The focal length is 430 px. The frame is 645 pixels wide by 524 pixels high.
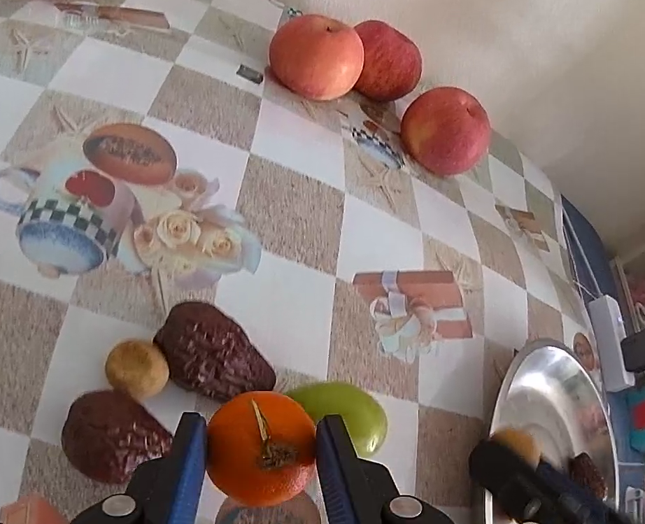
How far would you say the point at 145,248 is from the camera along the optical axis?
19.6 cm

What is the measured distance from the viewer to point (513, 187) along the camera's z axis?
0.467 metres

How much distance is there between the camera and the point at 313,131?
299 mm

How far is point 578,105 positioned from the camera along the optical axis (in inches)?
18.65

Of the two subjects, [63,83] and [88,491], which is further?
[63,83]

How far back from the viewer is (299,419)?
11.9 cm

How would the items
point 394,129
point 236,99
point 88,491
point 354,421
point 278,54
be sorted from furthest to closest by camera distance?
point 394,129 → point 278,54 → point 236,99 → point 354,421 → point 88,491

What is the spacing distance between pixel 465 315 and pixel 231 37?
28.9 cm

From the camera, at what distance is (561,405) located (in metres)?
0.331

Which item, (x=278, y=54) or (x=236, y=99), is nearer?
(x=236, y=99)

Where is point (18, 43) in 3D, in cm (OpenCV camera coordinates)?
(-18.9, -15.3, 20.4)

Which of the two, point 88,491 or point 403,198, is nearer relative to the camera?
point 88,491

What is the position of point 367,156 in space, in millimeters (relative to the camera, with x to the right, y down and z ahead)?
(36, -81, 322)

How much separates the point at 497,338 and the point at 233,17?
1.155 feet

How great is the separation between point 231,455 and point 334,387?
8.0 centimetres

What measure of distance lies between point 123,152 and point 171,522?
0.659 feet

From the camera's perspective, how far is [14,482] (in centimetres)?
11.7

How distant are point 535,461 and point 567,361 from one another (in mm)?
211

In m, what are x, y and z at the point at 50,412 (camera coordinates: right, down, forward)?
(-0.108, 0.059, 0.138)

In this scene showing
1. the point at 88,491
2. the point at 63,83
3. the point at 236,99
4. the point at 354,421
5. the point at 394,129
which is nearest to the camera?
the point at 88,491

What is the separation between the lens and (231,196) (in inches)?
9.32

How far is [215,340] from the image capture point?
0.161 m

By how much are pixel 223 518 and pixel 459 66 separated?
499 mm
